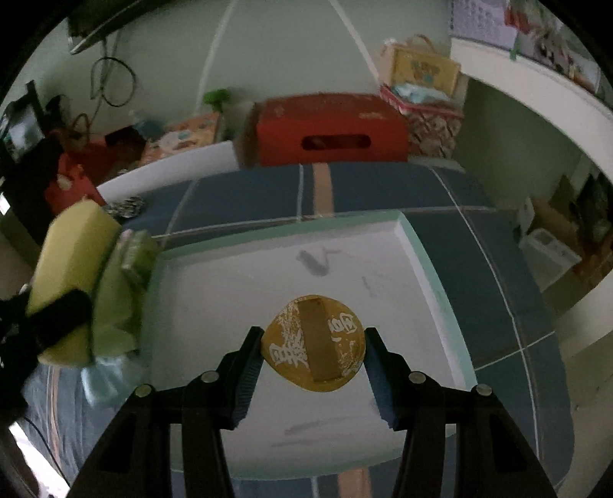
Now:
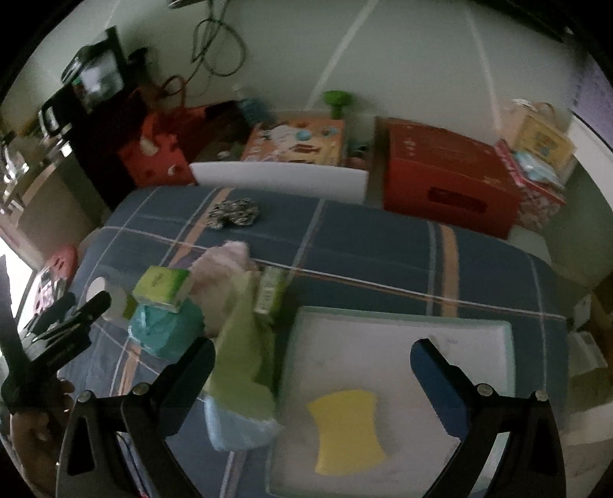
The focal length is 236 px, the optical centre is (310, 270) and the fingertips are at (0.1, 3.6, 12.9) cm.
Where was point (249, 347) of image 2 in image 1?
[115, 299]
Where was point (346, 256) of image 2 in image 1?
[213, 210]
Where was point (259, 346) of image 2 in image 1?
[129, 301]
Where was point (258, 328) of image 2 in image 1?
[129, 287]
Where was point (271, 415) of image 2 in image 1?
[122, 352]
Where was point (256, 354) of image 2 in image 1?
[125, 307]
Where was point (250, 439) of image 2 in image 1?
[113, 386]
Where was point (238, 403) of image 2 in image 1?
[99, 348]
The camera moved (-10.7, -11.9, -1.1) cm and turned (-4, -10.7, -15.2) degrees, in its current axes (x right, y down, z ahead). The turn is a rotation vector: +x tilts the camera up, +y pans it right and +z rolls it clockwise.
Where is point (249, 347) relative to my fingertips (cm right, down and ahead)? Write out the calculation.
Match in image 1: (115, 299)
Lens distortion: too large to triangulate
Estimated depth ≈ 24.1 cm
Right of the camera ≈ -6.7 cm
Down from the camera ≈ 8.4 cm
Offset = (right, down, depth) - fingertips = (-6.7, 8.4, 24.1) - (0.1, 3.6, 12.9) = (-6.8, 4.8, 11.2) cm
Would the fingertips close on that exact spot? no
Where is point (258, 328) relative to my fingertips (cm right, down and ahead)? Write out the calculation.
Match in image 1: (129, 287)
Lens distortion: too large to triangulate
Estimated depth ≈ 26.6 cm
Right of the camera ≈ -6.1 cm
Down from the camera ≈ 6.9 cm
Offset = (right, down, depth) - fingertips = (-6.1, 6.9, 26.6) - (0.1, 3.6, 12.9) = (-6.2, 3.3, 13.7) cm
Would the fingertips close on that exact spot? no
